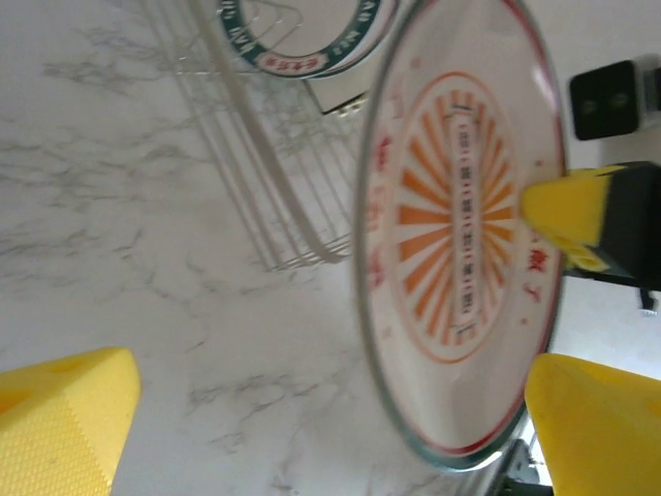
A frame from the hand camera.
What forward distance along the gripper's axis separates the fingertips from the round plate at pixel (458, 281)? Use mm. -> 65
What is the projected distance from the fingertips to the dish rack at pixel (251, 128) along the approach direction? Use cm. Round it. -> 22
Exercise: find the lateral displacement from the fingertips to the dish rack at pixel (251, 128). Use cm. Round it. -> left: 6
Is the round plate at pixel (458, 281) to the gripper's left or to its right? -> right
